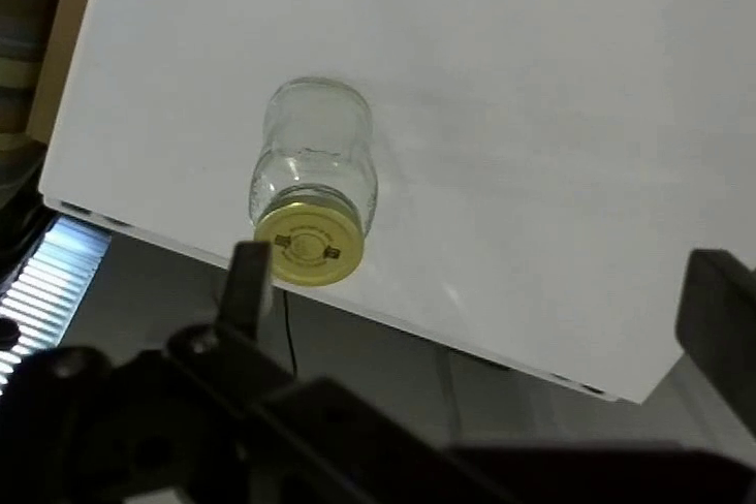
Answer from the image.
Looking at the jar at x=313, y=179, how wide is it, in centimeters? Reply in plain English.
The jar at x=313, y=179 has a width of 7.6 cm.
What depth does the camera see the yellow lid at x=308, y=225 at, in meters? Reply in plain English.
In this image, the depth of the yellow lid at x=308, y=225 is roughly 0.443 m.
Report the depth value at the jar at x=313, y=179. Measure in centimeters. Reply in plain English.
From the viewpoint of this photo, the jar at x=313, y=179 is 45.0 cm away.
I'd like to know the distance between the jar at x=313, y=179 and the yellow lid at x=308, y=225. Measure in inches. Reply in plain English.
The distance from the jar at x=313, y=179 to the yellow lid at x=308, y=225 is 1.1 in.
